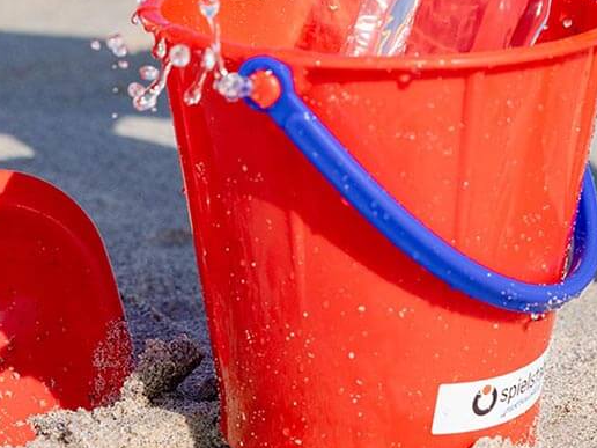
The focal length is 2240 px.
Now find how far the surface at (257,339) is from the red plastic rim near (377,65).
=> 12.1 cm.
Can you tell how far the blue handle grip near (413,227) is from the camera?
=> 75.5 cm.
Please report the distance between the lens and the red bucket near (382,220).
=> 75.5 cm.
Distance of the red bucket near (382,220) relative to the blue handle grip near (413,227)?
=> 1.1 cm.
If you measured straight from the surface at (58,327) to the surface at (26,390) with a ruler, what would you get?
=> 3.0 cm.
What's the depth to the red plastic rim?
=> 74.7 cm.
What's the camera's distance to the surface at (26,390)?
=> 88.7 cm.
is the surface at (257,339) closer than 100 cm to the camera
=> Yes.
